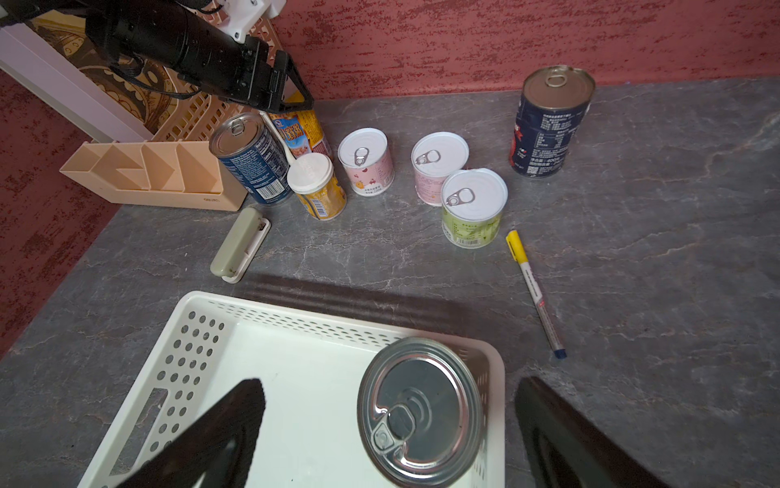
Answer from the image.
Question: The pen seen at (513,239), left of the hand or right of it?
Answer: Right.

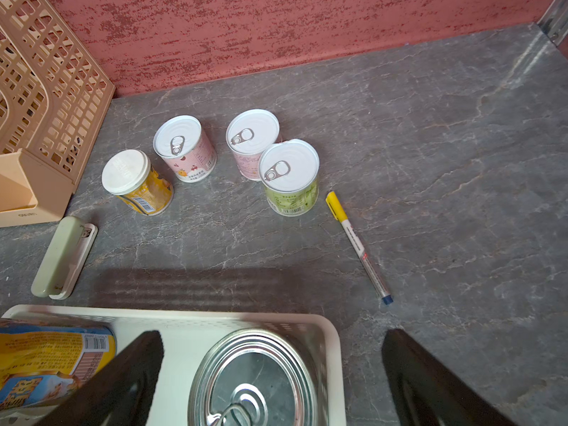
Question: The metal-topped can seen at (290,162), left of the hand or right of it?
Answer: Right.

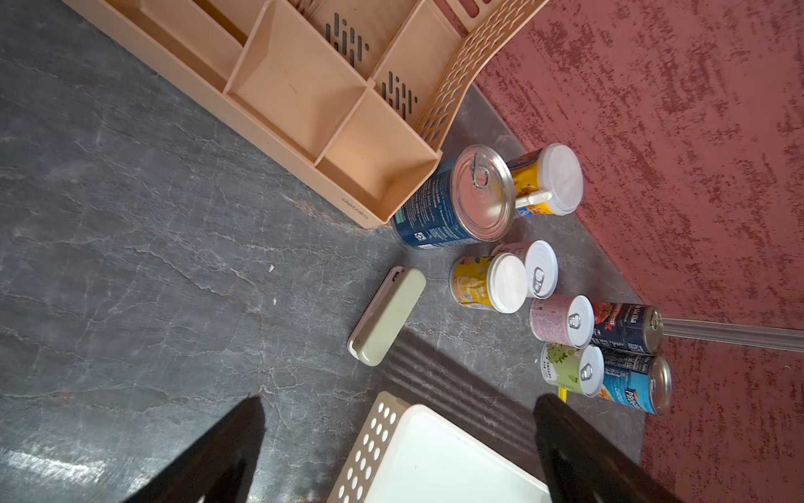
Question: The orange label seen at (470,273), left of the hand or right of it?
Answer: Right.

